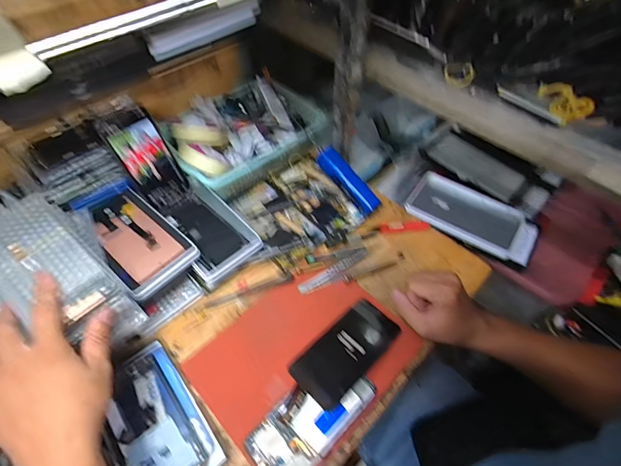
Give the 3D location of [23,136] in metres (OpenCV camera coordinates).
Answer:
(-0.390, -0.132, 0.471)

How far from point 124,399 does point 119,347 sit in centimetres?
6.1

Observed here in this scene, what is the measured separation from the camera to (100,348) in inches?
13.78

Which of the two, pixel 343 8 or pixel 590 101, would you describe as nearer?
pixel 590 101

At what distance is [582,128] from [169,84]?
0.588m

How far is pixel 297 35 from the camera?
0.527 meters

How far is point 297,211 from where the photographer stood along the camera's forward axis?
0.582 m

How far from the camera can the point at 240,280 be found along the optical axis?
0.520 metres

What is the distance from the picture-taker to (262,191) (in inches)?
24.19

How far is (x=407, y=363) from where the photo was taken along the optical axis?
0.444m

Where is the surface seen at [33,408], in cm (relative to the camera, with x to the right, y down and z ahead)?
(-24.0, 15.2, 29.9)

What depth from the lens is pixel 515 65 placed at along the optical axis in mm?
422

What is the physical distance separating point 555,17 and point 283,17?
354mm

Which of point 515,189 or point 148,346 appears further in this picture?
point 515,189

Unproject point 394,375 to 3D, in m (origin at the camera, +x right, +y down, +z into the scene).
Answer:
(0.105, 0.179, 0.434)

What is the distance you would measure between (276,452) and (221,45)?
58.3cm

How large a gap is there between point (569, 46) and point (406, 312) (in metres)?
0.343

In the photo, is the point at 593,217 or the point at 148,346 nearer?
the point at 148,346

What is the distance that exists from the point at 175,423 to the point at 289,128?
0.494 m

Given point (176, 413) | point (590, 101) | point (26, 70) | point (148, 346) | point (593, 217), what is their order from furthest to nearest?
point (593, 217)
point (148, 346)
point (176, 413)
point (590, 101)
point (26, 70)

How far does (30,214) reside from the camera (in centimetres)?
40.5

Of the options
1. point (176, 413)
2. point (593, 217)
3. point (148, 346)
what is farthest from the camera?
point (593, 217)

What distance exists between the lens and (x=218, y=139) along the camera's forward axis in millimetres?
621
